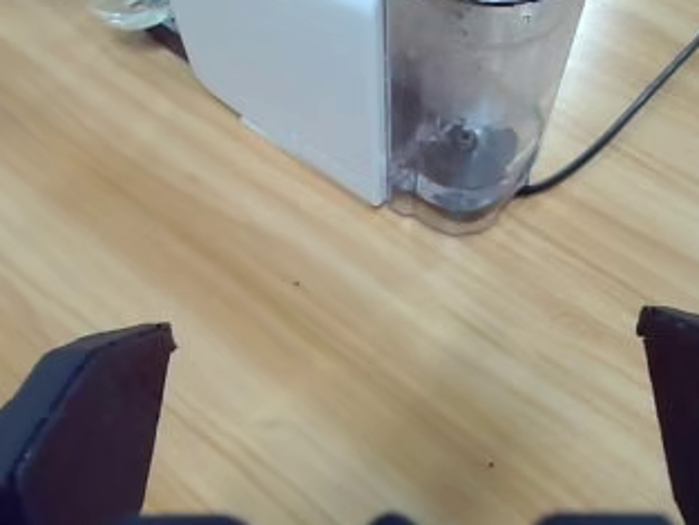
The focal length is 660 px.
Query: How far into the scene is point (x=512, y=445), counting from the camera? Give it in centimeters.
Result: approximately 34.7 cm
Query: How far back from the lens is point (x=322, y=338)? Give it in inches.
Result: approximately 15.4 in
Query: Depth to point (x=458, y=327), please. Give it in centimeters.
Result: approximately 39.0 cm
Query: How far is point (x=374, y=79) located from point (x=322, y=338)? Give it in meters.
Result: approximately 0.144 m
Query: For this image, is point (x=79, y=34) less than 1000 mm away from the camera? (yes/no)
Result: yes
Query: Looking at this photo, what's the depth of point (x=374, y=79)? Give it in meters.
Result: approximately 0.352 m
